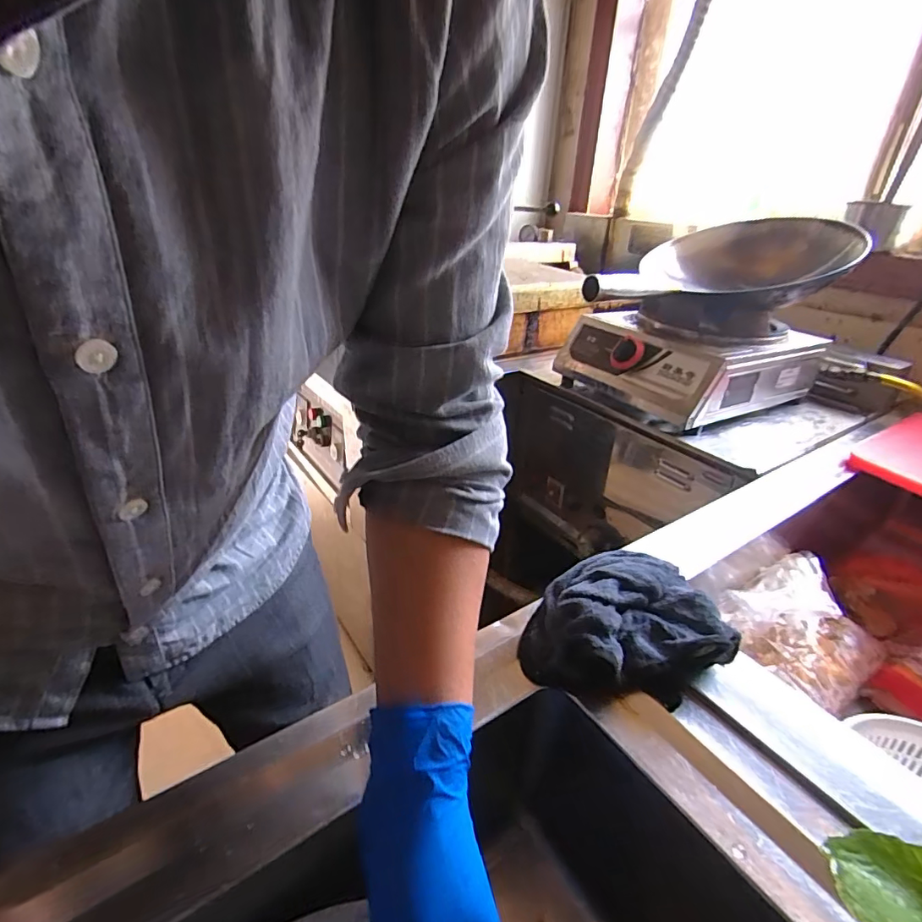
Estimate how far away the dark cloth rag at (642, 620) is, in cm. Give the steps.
Opposite edges: (518, 642), (740, 641)
Physical size ≈ 18.4 cm
Size in the image = √((740 - 518)² + (642 - 641)²) = 222 px
Focal length ≈ 500 px
Depth = focal length · physical size / size in the image = 500 · 18.4 / 222 = 41.4 cm
